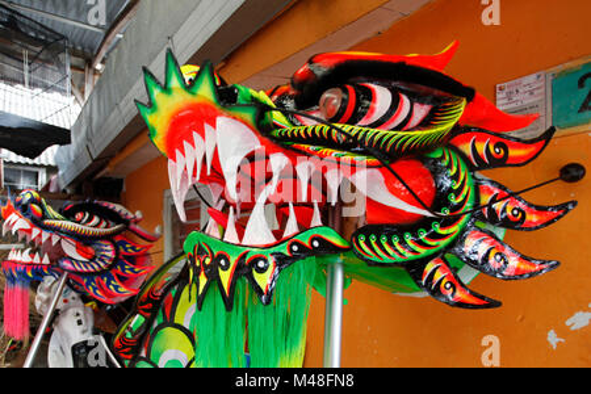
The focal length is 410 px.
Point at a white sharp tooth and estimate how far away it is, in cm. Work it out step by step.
Pixel: (233, 149)
Edges: (233, 198), (234, 120)
Size in pixels = √((234 − 233)² + (198 − 120)²) = 78 px
Actual size ≈ 14.1 cm
Depth = focal length × actual size / size in pixels = 410 × 14.1 / 78 = 74.1 cm
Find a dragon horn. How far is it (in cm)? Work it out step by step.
Pixel: (447, 285)
Edges: (409, 264), (497, 306)
Size in pixels = √((497 − 409)² + (306 − 264)²) = 98 px
Actual size ≈ 18.4 cm
Depth = focal length × actual size / size in pixels = 410 × 18.4 / 98 = 77.0 cm
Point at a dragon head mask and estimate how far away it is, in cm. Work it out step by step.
Pixel: (348, 166)
Edges: (171, 189), (573, 201)
Size in pixels = √((573 − 171)² + (201 − 189)²) = 402 px
Actual size ≈ 75.5 cm
Depth = focal length × actual size / size in pixels = 410 × 75.5 / 402 = 77.0 cm
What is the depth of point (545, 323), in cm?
113.3
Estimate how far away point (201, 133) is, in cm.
74.7
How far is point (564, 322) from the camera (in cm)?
109.5
